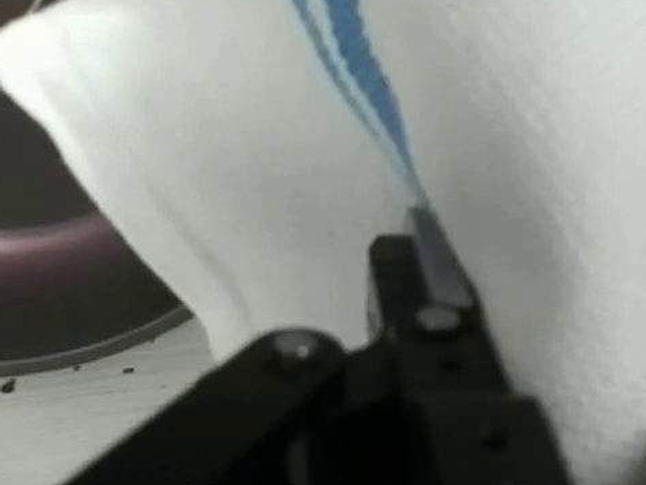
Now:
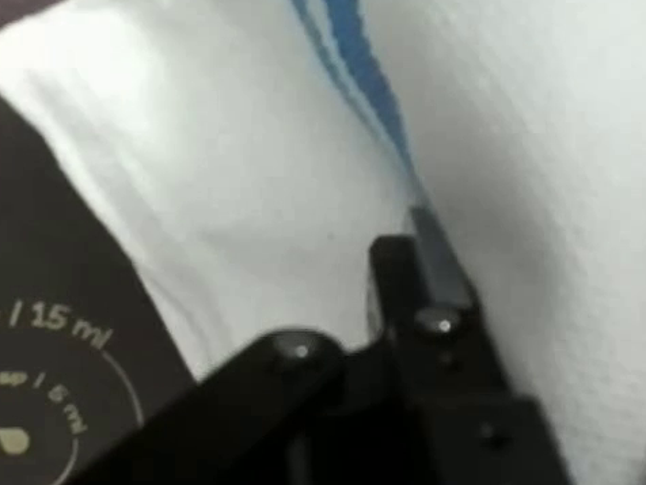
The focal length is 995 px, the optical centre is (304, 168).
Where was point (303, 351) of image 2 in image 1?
on the gripper
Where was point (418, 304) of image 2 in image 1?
on the gripper
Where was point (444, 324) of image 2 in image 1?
on the gripper
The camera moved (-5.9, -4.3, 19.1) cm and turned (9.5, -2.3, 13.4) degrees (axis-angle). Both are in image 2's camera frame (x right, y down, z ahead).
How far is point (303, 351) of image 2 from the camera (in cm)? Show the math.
Same point in image 1: it moves with the camera, so can't triangulate
Depth by eye ~ 11.8 cm
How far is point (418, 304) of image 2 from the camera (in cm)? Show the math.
Same point in image 1: it moves with the camera, so can't triangulate
Depth by eye ~ 14.1 cm
